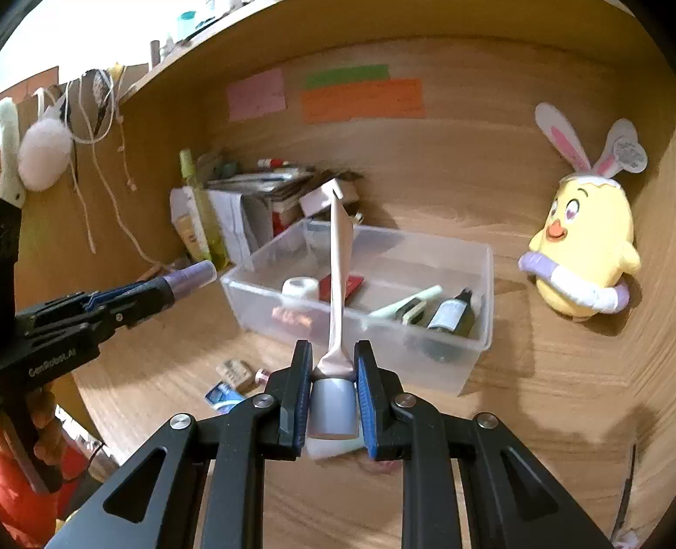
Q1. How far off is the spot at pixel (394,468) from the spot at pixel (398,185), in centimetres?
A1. 38.9 cm

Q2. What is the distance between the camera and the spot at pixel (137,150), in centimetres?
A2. 37.1 cm

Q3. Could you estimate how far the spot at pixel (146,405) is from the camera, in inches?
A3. 8.4 in

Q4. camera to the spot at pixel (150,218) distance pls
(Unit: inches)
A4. 17.2 in

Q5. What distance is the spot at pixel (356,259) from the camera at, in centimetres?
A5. 37.3 cm

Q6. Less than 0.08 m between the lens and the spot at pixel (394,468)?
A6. no

